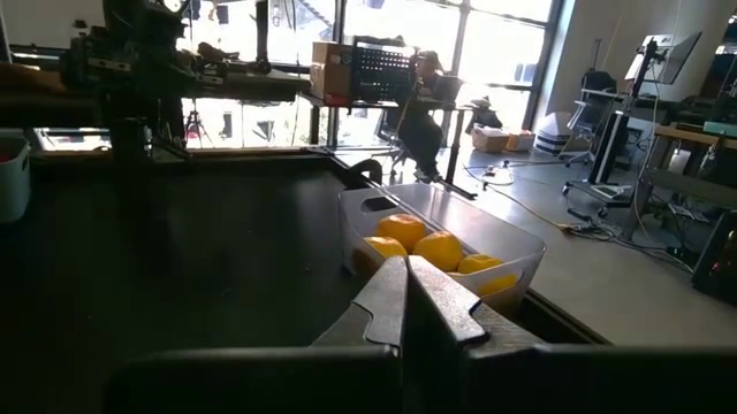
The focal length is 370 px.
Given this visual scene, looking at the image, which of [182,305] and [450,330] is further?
[182,305]

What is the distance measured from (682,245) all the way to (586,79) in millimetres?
2816

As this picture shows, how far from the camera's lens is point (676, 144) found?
103.55 inches

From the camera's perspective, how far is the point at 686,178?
8.198ft

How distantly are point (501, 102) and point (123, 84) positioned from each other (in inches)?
195.88

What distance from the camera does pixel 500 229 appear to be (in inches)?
15.45

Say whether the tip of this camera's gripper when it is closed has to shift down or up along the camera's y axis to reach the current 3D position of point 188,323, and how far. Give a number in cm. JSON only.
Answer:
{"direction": "down", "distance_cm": 8.2}

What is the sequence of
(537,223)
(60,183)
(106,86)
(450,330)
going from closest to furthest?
(450,330), (106,86), (60,183), (537,223)

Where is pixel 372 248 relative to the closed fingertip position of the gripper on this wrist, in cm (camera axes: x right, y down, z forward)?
(-1.2, 2.1, 25.7)

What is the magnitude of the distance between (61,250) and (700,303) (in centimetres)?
293.4

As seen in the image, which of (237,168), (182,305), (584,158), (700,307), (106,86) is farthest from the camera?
(584,158)

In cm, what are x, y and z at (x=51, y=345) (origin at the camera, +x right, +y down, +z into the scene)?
(-24.7, 10.5, 28.2)

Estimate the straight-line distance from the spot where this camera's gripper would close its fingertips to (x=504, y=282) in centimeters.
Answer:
24.6

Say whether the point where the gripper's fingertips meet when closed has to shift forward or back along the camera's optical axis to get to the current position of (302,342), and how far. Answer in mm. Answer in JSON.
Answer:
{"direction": "forward", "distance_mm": 206}

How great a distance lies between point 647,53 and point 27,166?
3642mm

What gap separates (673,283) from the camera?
2.376m

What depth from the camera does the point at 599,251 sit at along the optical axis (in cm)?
272.4

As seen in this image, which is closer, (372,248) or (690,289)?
(372,248)

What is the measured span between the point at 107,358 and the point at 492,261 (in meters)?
0.331

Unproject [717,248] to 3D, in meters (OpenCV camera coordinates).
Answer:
(2.110, 0.251, 2.270)

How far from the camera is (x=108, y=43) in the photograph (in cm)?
47.1

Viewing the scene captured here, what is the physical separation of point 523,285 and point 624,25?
5573 mm

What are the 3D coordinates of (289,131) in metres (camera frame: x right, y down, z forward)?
(-0.709, -0.642, 3.130)

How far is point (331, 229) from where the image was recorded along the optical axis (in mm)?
528

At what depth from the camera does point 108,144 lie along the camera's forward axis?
2.157 feet

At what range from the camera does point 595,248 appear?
2.761 m
